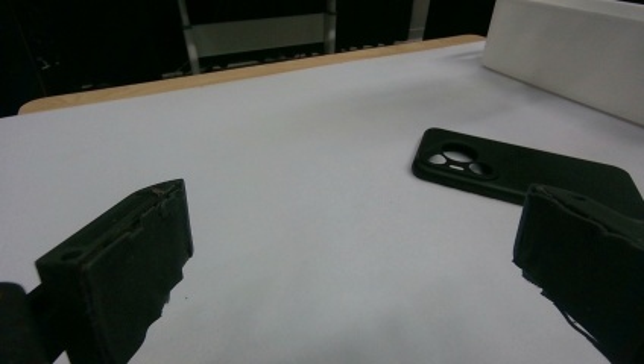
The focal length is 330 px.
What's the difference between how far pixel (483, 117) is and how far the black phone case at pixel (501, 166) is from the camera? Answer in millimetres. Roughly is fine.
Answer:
88 mm
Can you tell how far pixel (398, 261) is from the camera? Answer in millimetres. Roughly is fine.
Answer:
197 mm
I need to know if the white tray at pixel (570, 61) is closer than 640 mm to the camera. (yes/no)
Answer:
Yes
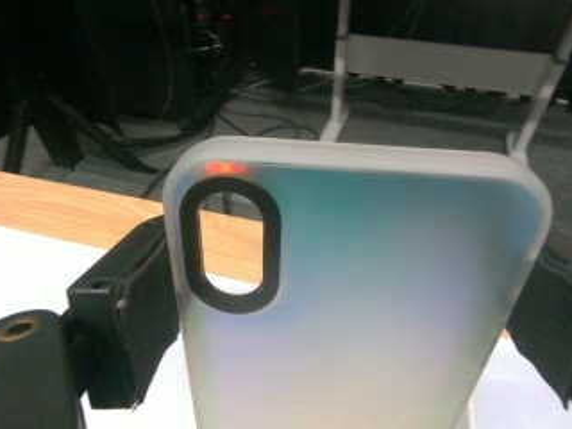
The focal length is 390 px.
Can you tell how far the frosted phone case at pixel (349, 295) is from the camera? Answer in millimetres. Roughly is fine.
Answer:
76 mm
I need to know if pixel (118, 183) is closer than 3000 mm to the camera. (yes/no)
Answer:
Yes
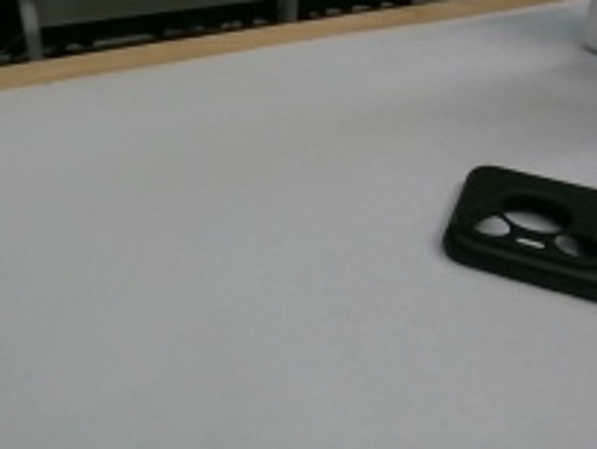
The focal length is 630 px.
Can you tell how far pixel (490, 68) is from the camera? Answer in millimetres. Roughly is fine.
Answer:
460 mm
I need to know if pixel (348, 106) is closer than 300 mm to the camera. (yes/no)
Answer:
No
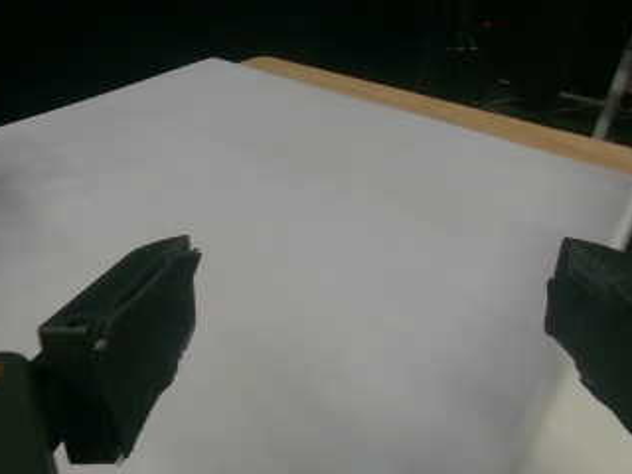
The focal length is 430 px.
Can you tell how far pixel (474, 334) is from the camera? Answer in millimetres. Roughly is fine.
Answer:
236 mm
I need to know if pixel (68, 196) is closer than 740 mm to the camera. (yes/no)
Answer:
Yes
